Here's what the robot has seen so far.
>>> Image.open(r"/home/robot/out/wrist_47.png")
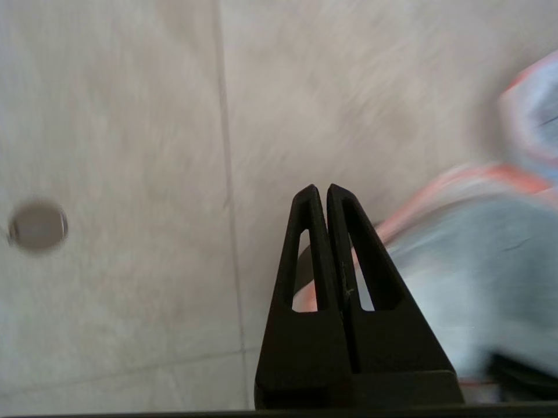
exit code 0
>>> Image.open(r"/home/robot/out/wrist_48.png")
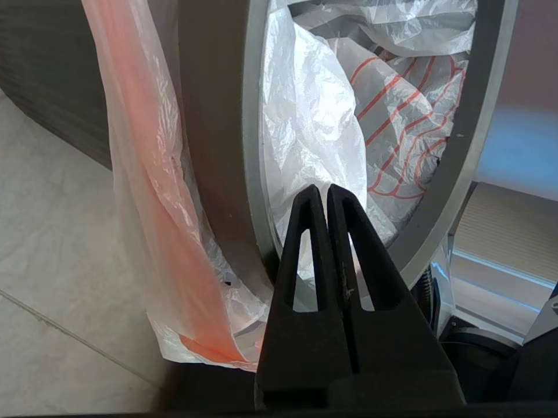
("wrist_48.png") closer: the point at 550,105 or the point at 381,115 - the point at 381,115
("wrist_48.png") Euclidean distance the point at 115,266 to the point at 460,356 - 38.5 cm
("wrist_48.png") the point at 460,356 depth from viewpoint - 40.0 cm
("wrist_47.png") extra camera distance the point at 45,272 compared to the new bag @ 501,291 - 21.9 cm
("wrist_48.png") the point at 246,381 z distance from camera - 48.6 cm
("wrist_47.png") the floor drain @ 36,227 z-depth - 44.5 cm
